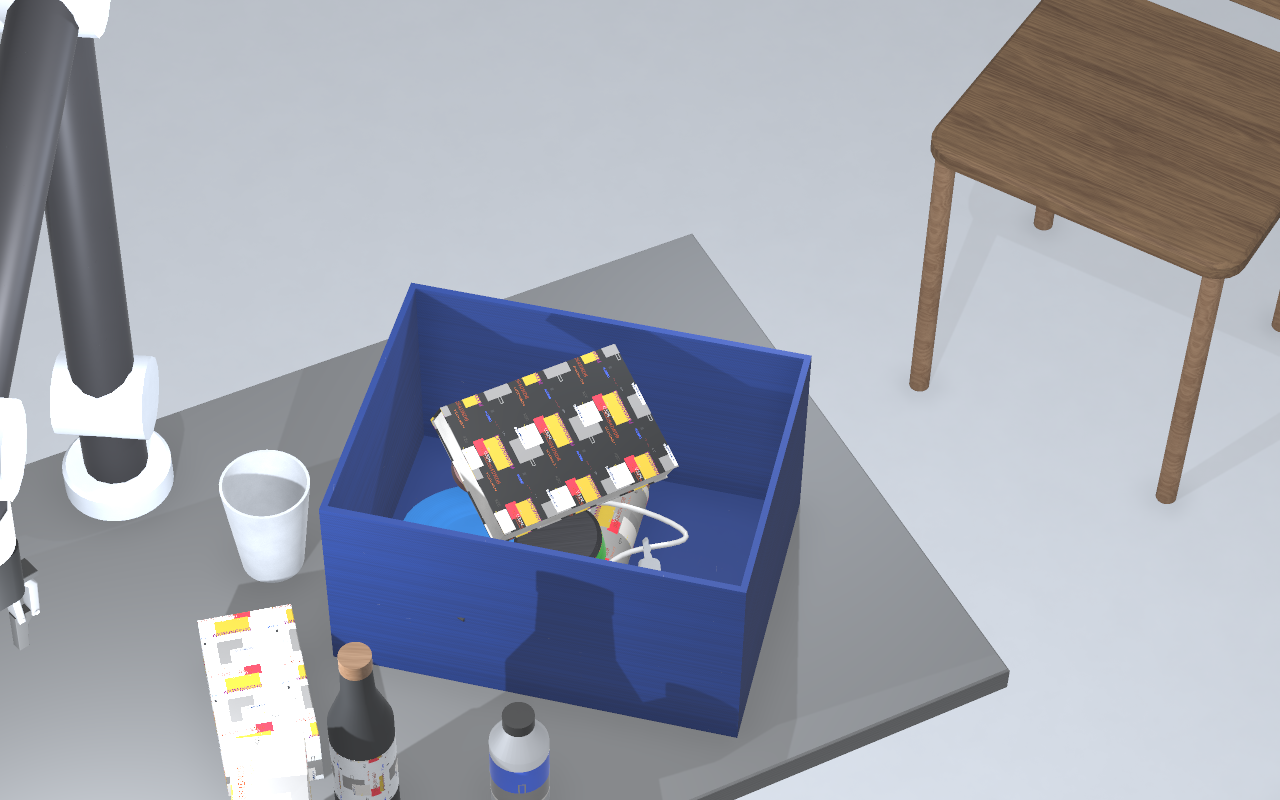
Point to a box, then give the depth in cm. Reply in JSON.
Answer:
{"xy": [258, 680], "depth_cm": 286.1}

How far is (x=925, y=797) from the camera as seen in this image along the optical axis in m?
3.81

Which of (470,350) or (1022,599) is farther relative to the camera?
(1022,599)

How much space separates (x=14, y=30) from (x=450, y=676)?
2.469 feet

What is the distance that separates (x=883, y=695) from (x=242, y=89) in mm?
2064

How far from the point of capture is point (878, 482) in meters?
4.16

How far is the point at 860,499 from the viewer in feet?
10.20

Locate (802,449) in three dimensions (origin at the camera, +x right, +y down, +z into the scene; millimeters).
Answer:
(160, 49, 3023)

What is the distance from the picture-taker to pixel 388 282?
14.427 feet

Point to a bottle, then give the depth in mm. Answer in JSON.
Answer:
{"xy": [361, 732], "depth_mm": 2719}

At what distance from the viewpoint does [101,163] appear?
2798 millimetres

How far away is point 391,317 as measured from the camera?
4.35 metres

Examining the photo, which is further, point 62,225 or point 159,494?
point 159,494

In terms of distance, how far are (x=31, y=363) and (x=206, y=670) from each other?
1.50 m

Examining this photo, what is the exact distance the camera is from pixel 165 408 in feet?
13.87

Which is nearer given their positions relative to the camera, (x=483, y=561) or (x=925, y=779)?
(x=483, y=561)

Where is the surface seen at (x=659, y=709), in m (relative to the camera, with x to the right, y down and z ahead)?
(0.018, 0.293, 2.903)

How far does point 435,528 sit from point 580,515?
183 mm

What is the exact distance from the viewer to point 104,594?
301.3 cm
